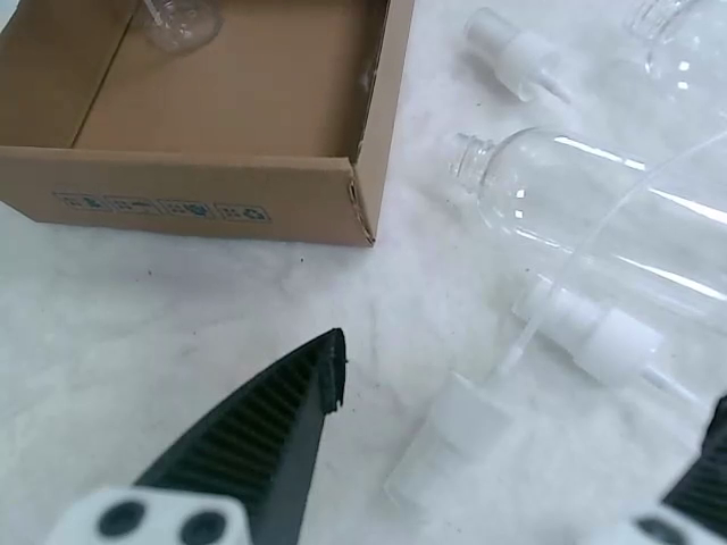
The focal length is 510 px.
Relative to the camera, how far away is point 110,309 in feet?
0.66

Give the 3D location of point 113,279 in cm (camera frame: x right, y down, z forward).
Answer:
(-10.4, 0.3, 20.5)

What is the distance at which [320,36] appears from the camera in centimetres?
24.4

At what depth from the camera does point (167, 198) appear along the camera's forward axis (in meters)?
0.18

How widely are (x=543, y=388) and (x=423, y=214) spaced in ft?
0.26

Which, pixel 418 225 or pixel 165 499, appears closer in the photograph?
pixel 165 499

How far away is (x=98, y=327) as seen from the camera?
7.79 inches

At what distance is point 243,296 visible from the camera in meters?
0.20

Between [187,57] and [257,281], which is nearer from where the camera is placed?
[257,281]

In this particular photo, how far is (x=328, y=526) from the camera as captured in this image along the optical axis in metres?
0.16

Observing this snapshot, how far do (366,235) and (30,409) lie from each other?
13.9 centimetres

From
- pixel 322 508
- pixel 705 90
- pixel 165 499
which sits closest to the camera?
pixel 165 499

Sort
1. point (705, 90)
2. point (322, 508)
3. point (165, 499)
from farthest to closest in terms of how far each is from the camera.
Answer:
point (705, 90) → point (322, 508) → point (165, 499)

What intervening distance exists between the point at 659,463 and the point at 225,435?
0.14m

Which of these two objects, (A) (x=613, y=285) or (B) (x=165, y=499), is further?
(A) (x=613, y=285)

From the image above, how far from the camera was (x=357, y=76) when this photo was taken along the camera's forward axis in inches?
9.17

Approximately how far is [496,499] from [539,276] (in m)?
0.08

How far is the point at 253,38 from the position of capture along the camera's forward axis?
0.25 m

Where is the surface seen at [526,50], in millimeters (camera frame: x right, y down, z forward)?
(62, -89, 206)

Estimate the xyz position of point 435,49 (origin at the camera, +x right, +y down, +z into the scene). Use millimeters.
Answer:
(29, -102, 235)

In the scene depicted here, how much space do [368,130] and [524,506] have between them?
12.7cm

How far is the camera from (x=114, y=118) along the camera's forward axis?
0.783 ft
